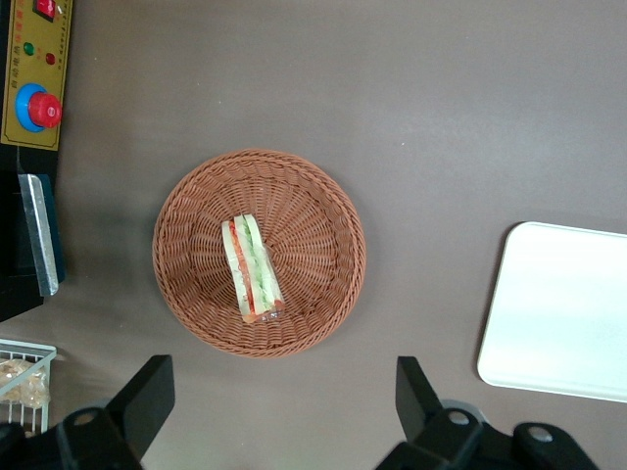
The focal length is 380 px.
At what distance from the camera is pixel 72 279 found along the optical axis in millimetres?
585

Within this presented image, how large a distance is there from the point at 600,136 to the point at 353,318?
445 millimetres

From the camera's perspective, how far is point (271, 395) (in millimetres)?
617

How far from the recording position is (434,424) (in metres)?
0.102

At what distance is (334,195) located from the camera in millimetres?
499

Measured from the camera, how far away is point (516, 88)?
0.531 meters

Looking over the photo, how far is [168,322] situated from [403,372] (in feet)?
1.766

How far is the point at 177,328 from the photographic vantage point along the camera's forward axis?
1.961 feet

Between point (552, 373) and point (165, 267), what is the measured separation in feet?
2.024

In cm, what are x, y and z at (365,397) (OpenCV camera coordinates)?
(8.1, 25.5, 61.6)

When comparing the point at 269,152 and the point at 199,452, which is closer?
the point at 269,152

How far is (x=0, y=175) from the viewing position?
447 millimetres

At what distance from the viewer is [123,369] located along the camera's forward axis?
24.08 inches

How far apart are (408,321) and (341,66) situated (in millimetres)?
391

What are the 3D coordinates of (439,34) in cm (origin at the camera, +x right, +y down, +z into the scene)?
(17.0, -28.3, 52.0)

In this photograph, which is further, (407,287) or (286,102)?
(407,287)

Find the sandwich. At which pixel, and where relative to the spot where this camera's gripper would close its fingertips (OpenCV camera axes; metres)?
(252, 268), offset (-0.069, -0.016, 0.322)

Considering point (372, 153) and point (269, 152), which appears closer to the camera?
point (269, 152)
